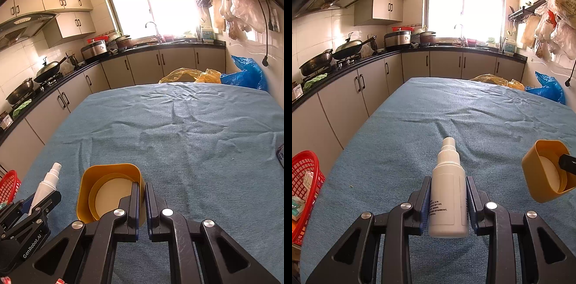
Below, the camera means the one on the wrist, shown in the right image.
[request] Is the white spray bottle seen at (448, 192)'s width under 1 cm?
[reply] nope
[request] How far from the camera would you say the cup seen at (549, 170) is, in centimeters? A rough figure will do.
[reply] about 12 cm
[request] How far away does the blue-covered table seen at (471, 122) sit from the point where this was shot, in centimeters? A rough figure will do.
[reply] about 25 cm
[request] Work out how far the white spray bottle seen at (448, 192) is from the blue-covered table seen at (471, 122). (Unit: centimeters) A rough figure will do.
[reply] about 18 cm
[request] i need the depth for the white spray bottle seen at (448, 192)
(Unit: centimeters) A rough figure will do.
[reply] about 9 cm
